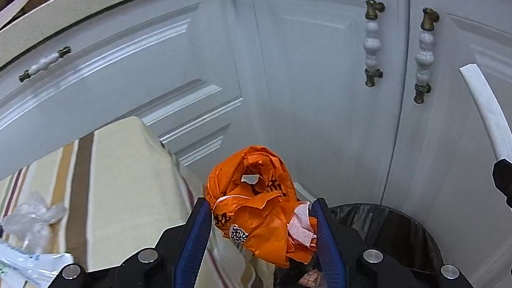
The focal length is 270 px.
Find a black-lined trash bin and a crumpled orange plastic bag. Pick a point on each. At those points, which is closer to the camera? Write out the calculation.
Black-lined trash bin: pixel (392, 228), depth ≈ 41.2 cm
Crumpled orange plastic bag: pixel (255, 198), depth ≈ 10.8 cm
Comparison: 10.8 < 41.2
Closer to the camera: crumpled orange plastic bag
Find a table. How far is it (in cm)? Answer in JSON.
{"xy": [123, 171], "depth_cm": 25.6}
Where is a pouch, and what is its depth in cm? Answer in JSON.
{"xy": [487, 115], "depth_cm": 11.7}
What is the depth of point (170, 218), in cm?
20.5
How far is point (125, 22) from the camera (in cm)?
42.5
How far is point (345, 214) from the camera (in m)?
0.44
